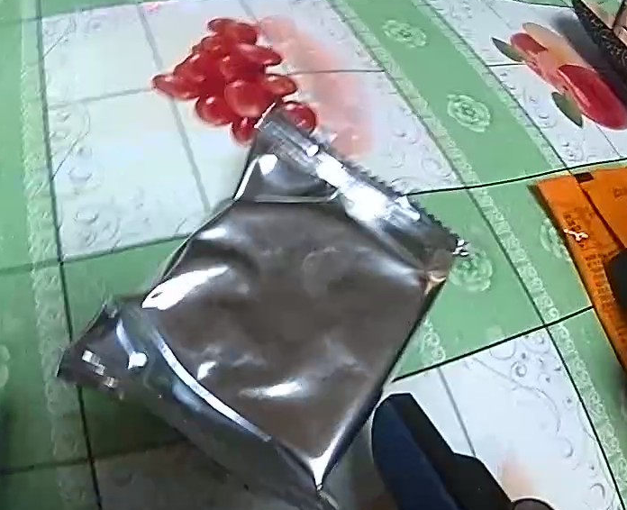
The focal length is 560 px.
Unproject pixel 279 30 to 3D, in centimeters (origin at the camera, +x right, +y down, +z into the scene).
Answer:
(-1.2, -10.1, 23.6)

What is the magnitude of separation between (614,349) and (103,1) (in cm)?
26.1

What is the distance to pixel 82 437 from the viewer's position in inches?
4.77

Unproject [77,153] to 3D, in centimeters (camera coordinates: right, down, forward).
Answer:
(-7.8, -3.4, 17.1)

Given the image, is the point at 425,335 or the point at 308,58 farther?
the point at 308,58

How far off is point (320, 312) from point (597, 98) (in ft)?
0.778

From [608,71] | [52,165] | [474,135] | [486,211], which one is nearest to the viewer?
[52,165]

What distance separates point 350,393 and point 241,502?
0.038m

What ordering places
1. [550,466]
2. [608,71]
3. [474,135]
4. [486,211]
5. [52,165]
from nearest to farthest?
[550,466], [52,165], [486,211], [474,135], [608,71]

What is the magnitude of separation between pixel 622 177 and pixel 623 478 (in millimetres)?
125

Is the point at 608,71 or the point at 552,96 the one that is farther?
the point at 608,71

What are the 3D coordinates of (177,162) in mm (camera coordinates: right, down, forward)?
(-44, -31, 177)

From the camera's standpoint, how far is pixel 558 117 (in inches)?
9.64

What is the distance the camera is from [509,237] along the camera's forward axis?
7.53 inches

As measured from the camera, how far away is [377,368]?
0.397ft

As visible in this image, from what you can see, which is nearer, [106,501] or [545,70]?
[106,501]

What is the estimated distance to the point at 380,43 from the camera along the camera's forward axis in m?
0.247

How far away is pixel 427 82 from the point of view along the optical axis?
0.236 meters

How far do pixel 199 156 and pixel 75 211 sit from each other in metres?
0.046

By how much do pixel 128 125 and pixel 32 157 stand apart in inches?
1.40

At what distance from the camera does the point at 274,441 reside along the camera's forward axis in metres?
0.110

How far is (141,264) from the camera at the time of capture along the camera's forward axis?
0.152 meters

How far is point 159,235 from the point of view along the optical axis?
159 mm
